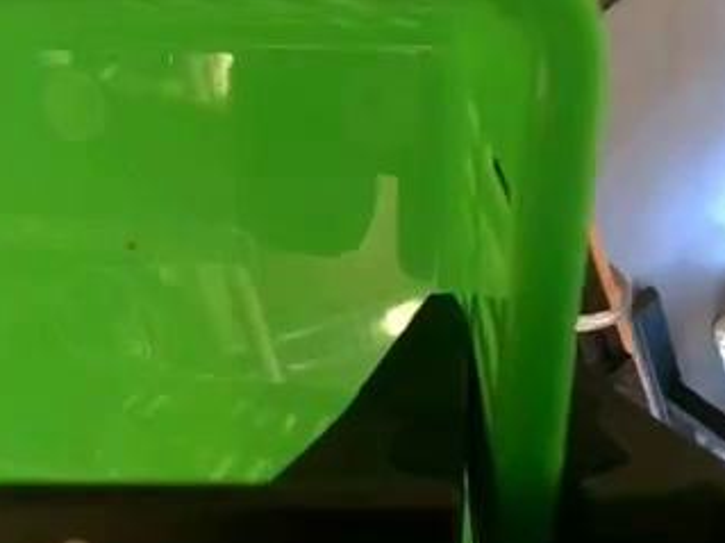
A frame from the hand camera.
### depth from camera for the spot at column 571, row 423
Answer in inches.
I'd say 3 inches.

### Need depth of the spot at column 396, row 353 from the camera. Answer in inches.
The camera is 3 inches from the spot at column 396, row 353.

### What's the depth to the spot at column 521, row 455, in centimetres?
Its depth is about 7 centimetres.

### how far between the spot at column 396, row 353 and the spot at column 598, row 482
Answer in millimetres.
Somewhere around 33 millimetres.

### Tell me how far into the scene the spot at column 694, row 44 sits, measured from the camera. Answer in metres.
Roughly 1.49 metres from the viewpoint.

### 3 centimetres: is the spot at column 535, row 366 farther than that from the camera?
Yep.

